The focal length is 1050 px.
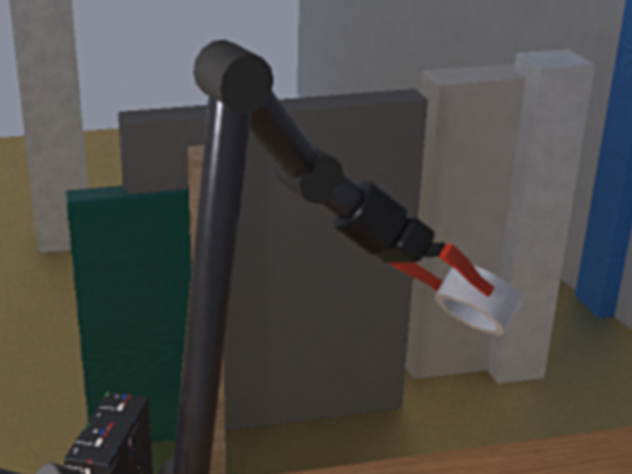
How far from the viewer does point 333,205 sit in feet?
4.250

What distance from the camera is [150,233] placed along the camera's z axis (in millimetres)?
2849

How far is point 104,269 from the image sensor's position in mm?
2855

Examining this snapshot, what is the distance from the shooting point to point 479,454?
1592 mm

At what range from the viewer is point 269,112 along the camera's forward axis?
1132 millimetres
